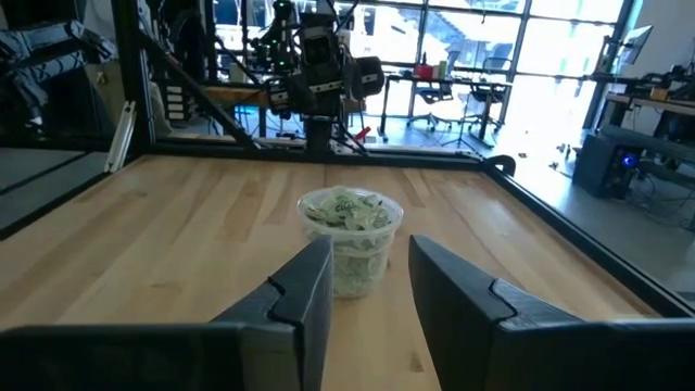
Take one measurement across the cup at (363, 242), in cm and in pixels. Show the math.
True size ~ 10.6 cm
Opposite edges: (337, 186), (380, 277)
Size in pixels = sqrt((380 - 337)**2 + (277 - 186)**2) = 101 px
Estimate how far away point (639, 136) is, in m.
3.025
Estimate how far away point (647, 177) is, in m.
3.241
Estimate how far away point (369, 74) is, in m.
0.552
